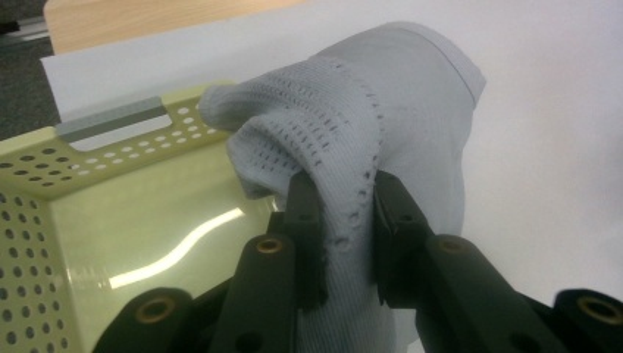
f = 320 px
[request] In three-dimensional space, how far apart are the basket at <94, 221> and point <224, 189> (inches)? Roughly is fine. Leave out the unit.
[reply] 5
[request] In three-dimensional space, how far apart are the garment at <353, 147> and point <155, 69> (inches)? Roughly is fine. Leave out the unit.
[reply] 13
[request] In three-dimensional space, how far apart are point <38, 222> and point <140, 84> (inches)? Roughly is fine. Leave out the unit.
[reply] 6
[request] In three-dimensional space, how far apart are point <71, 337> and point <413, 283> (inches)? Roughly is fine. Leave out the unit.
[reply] 12
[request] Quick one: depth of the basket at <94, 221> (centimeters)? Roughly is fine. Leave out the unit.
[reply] 30
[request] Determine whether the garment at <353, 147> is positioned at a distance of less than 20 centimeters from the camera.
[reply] Yes.
